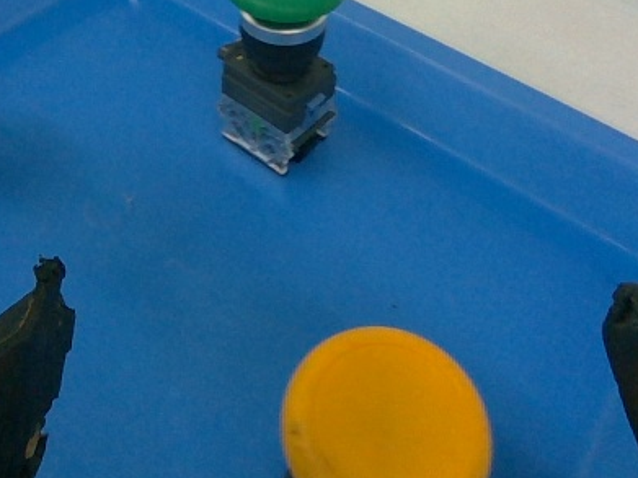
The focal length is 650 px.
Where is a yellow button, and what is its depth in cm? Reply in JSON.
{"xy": [387, 421], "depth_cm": 11.6}
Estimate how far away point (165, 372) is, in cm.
19.6
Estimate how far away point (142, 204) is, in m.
0.237
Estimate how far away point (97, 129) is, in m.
0.261
